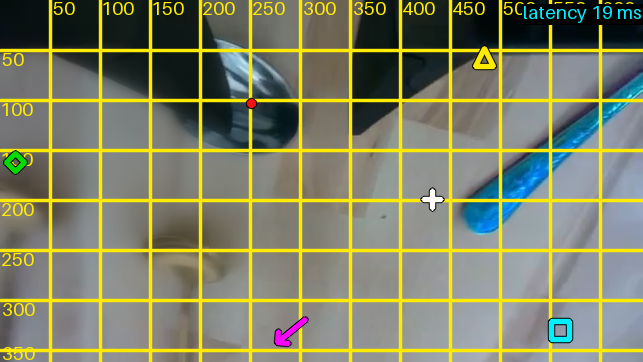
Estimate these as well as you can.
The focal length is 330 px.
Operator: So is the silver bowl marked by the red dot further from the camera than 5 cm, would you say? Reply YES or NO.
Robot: YES.
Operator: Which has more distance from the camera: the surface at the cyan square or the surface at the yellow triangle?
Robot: The surface at the cyan square.
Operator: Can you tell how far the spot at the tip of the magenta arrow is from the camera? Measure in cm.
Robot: 17.8 cm.
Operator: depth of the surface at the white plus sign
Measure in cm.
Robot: 14.8 cm.
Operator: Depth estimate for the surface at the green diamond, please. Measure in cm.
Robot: 15.1 cm.
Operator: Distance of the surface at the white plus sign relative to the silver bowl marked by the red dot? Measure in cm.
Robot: 9.0 cm.
